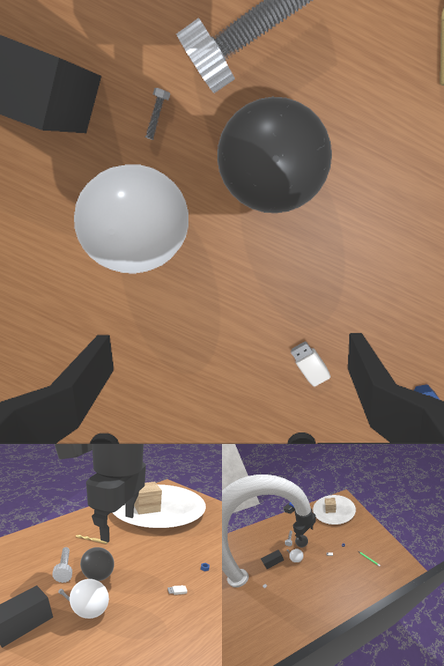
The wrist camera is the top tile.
Q1. Straight-line distance, gripper fingertips to the block?
A1. 180 millimeters

Q2. Straight-line distance, gripper fingertips to the bolt at pixel x=156, y=111?
A2. 172 millimeters

Q3. Straight-line distance, gripper fingertips to the plug?
A3. 169 millimeters

Q4. Straight-line distance, gripper fingertips to the ball at pixel x=274, y=155?
A4. 98 millimeters

